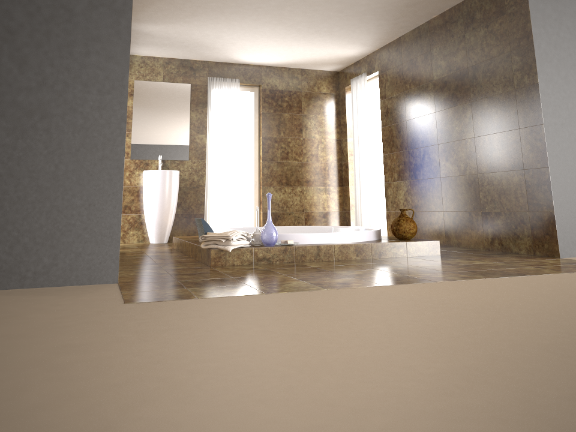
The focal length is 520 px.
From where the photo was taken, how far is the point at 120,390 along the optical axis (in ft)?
4.41

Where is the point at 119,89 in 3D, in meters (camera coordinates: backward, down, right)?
(-3.13, -0.77, -1.05)

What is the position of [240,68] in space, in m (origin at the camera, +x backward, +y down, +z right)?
(-7.32, -2.13, -0.70)

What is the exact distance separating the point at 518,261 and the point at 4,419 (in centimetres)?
369

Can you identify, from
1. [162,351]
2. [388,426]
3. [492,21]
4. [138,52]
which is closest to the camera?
[388,426]

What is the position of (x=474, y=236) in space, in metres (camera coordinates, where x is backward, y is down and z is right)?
(-5.25, 0.18, 1.81)

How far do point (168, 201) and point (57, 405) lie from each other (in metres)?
5.47

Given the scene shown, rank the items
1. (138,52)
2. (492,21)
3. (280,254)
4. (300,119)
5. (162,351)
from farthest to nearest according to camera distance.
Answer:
(300,119), (138,52), (492,21), (280,254), (162,351)

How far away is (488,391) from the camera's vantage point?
132cm

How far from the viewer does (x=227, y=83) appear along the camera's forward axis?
7.22 m

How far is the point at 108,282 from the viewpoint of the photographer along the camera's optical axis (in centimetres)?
315

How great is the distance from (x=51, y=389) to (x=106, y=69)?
7.35 feet

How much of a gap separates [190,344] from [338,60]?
616 centimetres

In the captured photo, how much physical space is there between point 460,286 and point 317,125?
16.9 ft

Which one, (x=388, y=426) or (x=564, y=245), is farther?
(x=564, y=245)

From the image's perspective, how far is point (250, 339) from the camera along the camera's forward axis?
1.82 meters

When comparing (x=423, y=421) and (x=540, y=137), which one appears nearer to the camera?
(x=423, y=421)

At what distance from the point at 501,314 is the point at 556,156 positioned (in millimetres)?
2706

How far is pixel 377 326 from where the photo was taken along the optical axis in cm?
199

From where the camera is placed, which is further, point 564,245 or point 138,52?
point 138,52

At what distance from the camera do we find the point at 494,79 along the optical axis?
477 centimetres

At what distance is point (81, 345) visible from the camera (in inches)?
69.3

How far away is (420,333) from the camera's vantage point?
73.7 inches
